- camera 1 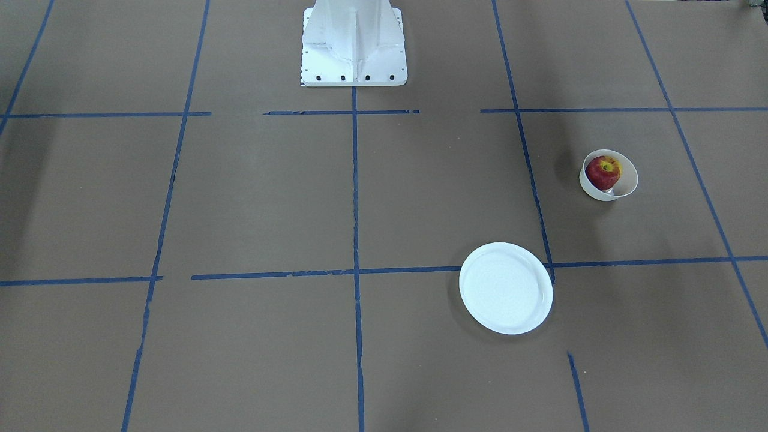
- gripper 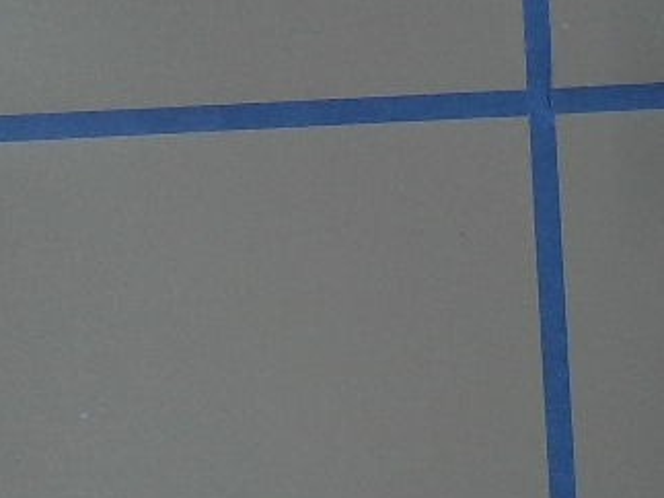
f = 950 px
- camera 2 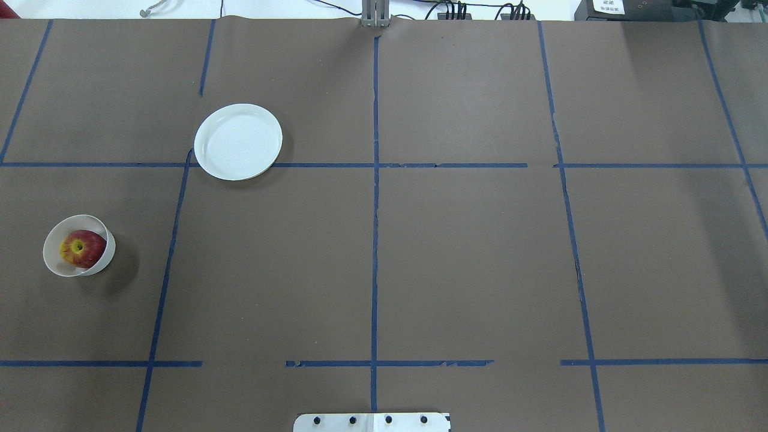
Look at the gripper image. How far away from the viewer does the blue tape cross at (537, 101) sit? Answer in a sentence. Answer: The blue tape cross at (537, 101) sits about 0.358 meters away.
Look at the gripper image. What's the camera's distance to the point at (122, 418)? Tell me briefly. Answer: Approximately 0.356 meters.
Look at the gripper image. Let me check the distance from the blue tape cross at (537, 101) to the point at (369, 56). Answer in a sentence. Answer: It's about 0.065 meters.
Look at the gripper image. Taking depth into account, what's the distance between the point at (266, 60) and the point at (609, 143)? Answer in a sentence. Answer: I'd say 0.132 meters.
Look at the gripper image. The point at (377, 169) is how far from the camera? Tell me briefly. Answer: 0.358 meters, roughly.
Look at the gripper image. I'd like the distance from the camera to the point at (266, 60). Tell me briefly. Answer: Close to 0.360 meters.
